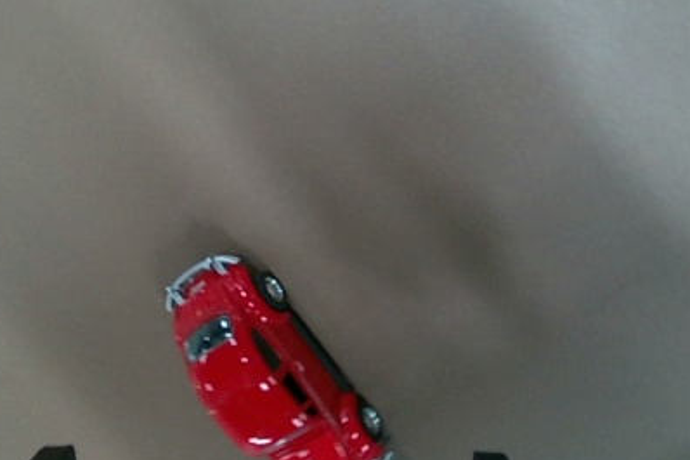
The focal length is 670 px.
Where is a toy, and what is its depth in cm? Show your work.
Position in the image: (264, 377)
Edges: (218, 421), (319, 344)
Apparent size = √((319 − 218)² + (421 − 344)²) = 127 px
Real size ≈ 5.0 cm
Depth = focal length × real size ÷ apparent size = 670 × 5.0 ÷ 127 = 26.4 cm
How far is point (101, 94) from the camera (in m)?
0.27
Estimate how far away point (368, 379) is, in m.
0.28
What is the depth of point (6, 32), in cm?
27.1
